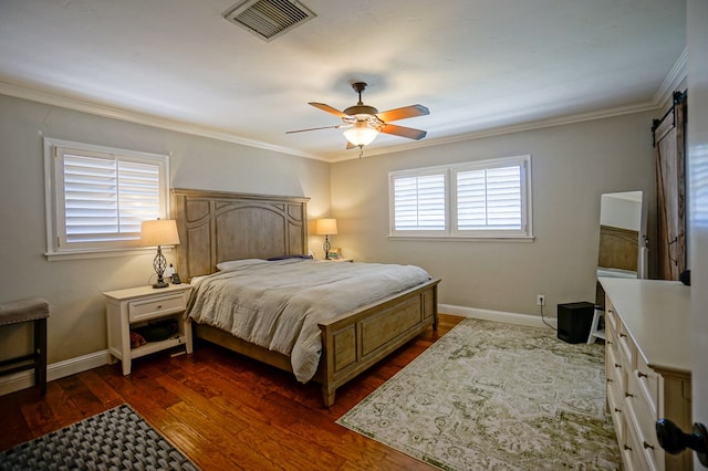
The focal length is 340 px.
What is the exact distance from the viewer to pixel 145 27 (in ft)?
6.82

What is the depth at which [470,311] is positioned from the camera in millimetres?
4746

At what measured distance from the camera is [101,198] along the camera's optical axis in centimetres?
341

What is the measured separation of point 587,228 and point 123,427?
15.9ft

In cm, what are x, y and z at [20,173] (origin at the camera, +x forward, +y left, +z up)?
(296, 292, 55)

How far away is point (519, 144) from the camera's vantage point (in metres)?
4.34

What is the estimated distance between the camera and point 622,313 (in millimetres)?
1534

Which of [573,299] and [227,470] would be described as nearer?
[227,470]

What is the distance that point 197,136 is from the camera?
14.0 feet

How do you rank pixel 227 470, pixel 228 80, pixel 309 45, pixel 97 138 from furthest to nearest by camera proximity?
1. pixel 97 138
2. pixel 228 80
3. pixel 309 45
4. pixel 227 470

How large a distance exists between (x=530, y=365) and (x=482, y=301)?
153cm

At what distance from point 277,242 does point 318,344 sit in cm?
287

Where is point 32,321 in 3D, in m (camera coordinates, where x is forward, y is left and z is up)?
(2.92, 2.77, -0.74)

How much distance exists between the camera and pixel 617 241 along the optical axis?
3.70m

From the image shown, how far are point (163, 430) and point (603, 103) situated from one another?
16.3 ft

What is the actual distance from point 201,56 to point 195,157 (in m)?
2.00

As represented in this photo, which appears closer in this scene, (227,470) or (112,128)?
(227,470)

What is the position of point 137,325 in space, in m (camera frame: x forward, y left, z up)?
(3.59, 2.30, -0.96)

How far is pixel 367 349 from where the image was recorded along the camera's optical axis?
2.96 m

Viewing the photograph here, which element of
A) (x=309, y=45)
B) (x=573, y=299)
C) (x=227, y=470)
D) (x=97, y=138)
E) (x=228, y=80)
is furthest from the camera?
(x=573, y=299)

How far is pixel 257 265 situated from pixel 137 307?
1.44m

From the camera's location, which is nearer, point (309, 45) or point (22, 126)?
point (309, 45)

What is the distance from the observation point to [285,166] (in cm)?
538
